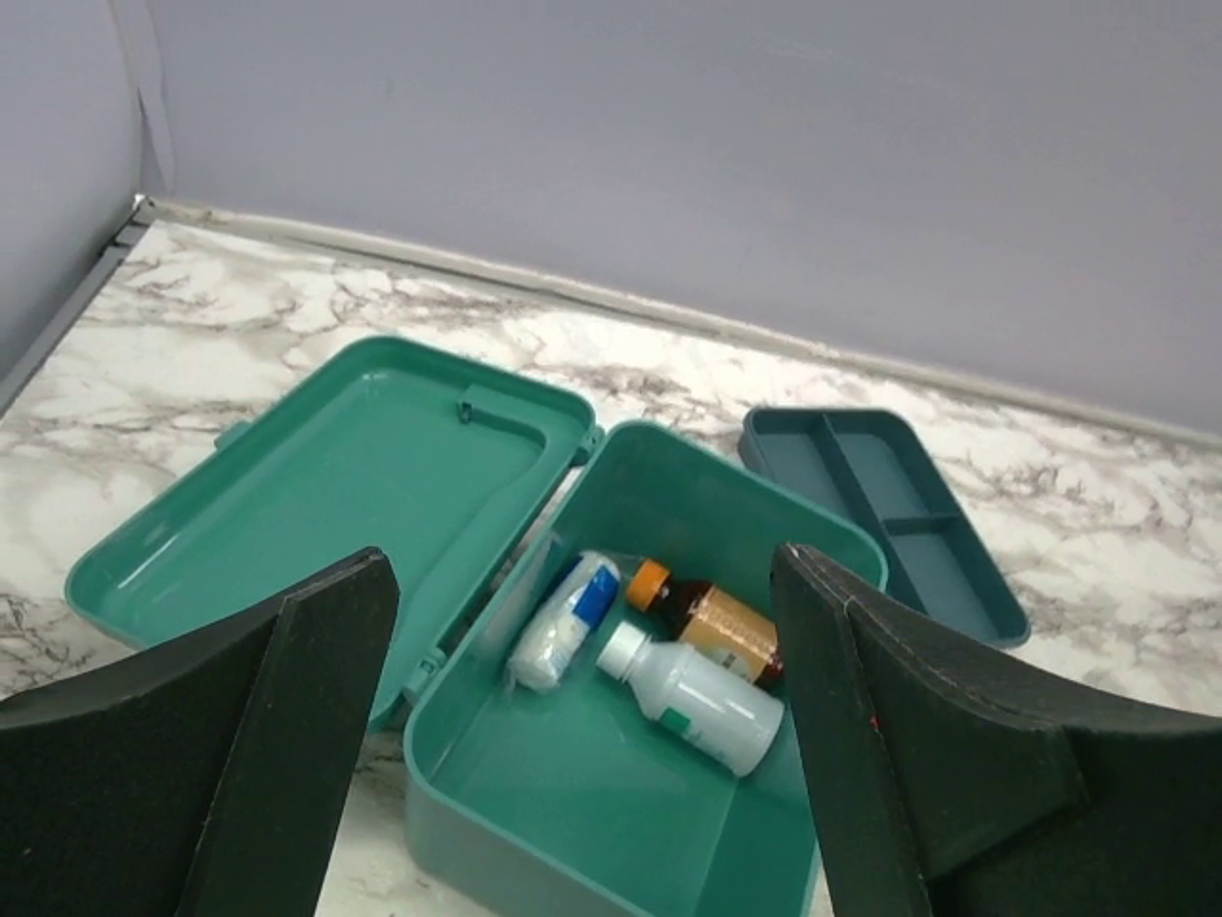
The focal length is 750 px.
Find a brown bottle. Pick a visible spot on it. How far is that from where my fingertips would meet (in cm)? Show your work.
Where the fingertips would meet: pixel (581, 561), depth ≈ 14.9 cm
Brown bottle: pixel (701, 616), depth ≈ 42.2 cm
Ahead = object depth - fingertip depth = 42.2 - 14.9 = 27.3 cm
Right of the fingertips ≈ 5.4 cm
Down from the fingertips ≈ 6.5 cm
Total distance = √(ahead² + right² + down²) = √(27.3² + 5.4² + 6.5²) = 28.6 cm
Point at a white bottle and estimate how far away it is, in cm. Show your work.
Position in the image: (701, 702)
Opposite edges: (606, 643), (768, 744)
Span in the image = √((768 - 606)² + (744 - 643)²) = 191 px
Physical span ≈ 9.8 cm
Depth = focal length × physical span / span in the image = 750 × 9.8 / 191 = 38.5 cm
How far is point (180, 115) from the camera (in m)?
0.564
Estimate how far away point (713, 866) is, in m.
0.373
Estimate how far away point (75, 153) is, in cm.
50.6
